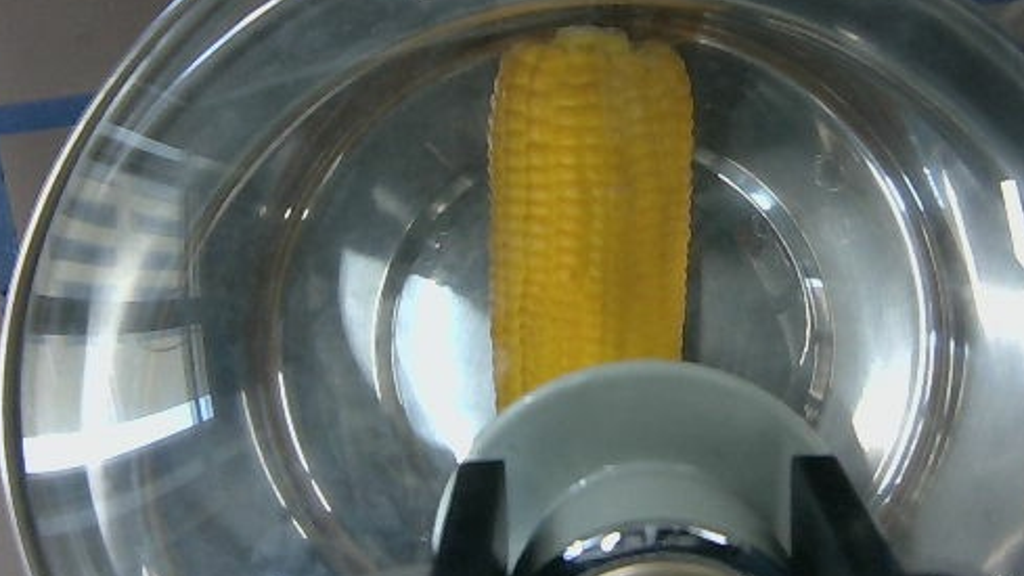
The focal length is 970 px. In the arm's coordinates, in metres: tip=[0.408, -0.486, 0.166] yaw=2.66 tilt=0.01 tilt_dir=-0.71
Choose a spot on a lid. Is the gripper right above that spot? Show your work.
Lid: at (302, 311)
Going straight down, the gripper lands at: (647, 510)
Gap right in the image ~ -0.088 m
Gap up in the image ~ 0.008 m
Image right, in the arm's axes = (cos(yaw), sin(yaw)) = (cos(2.66), sin(2.66)) = (-0.886, 0.463)
Image up, in the arm's axes = (-sin(yaw), cos(yaw)) = (-0.463, -0.886)
Move = gap right * image right + gap up * image up = -0.088 * (-0.886, 0.463) + 0.008 * (-0.463, -0.886) = (0.074, -0.048) m
Goal = tip + move = (0.408, -0.486) + (0.074, -0.048) = (0.482, -0.534) m
Length of the move = sqrt(0.074**2 + (-0.048)**2) = 0.088 m
Lined up (within 0.02 m)? 0.088 >= 0.02, so no
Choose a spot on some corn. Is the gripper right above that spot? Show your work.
Corn: at (591, 109)
Going straight down, the gripper lands at: (647, 510)
Gap right in the image ~ -0.007 m
Gap up in the image ~ 0.063 m
Image right, in the arm's axes = (cos(yaw), sin(yaw)) = (cos(2.66), sin(2.66)) = (-0.886, 0.463)
Image up, in the arm's axes = (-sin(yaw), cos(yaw)) = (-0.463, -0.886)
Move = gap right * image right + gap up * image up = -0.007 * (-0.886, 0.463) + 0.063 * (-0.463, -0.886) = (-0.023, -0.059) m
Goal = tip + move = (0.408, -0.486) + (-0.023, -0.059) = (0.385, -0.545) m
Length of the move = sqrt((-0.023)**2 + (-0.059)**2) = 0.063 m
Lined up (within 0.02 m)? 0.063 >= 0.02, so no
